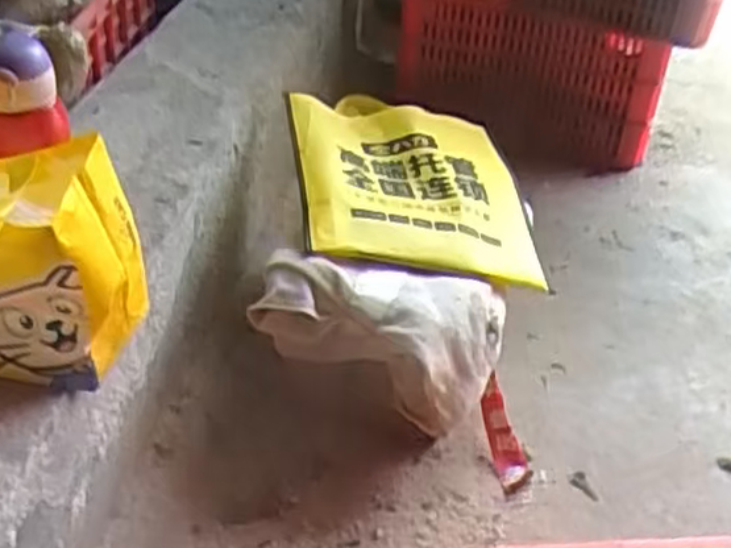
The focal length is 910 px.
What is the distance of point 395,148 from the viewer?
48.69 inches

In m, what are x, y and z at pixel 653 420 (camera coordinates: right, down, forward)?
(0.369, 0.188, 1.140)

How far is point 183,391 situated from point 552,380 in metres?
0.472

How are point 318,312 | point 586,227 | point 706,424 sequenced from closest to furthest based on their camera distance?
point 318,312
point 706,424
point 586,227

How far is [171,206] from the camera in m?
0.987

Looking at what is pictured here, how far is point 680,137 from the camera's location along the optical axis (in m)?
1.901

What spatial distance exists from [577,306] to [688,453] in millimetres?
304

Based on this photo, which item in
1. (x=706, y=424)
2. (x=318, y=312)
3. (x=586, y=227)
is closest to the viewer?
(x=318, y=312)

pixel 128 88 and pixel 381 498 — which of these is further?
pixel 128 88

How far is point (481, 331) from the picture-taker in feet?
3.337

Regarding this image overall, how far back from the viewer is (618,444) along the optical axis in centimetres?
110.1

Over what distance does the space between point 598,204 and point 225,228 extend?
29.67 inches

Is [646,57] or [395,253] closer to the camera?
[395,253]

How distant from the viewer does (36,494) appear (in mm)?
728

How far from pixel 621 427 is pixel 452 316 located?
293 mm

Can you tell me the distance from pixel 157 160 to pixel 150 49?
330 millimetres

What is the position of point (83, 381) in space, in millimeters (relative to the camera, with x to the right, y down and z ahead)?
(-235, 90, 769)

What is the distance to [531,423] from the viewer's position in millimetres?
1117

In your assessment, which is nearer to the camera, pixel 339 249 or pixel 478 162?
pixel 339 249

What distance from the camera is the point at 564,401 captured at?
1.157 m

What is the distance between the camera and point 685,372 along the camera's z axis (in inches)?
48.05

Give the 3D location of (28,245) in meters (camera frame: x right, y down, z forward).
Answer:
(-0.244, -0.021, 0.670)

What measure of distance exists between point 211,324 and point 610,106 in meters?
0.952
